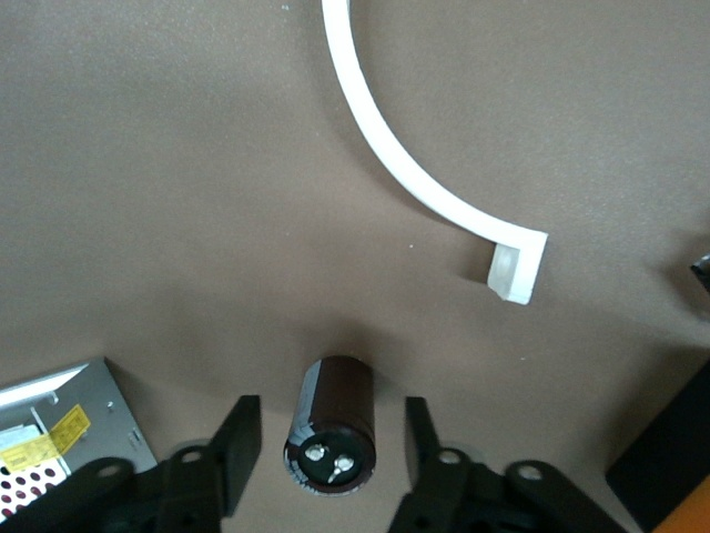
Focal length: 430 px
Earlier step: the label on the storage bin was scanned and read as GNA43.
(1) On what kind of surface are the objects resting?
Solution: The objects are resting on a plain, greyish-brown surface.
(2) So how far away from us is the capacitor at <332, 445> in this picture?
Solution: 13.4 cm
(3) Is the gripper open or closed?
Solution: It is open.
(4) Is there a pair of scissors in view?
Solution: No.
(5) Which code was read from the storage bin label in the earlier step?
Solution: The code read from the storage bin label was GNA43.
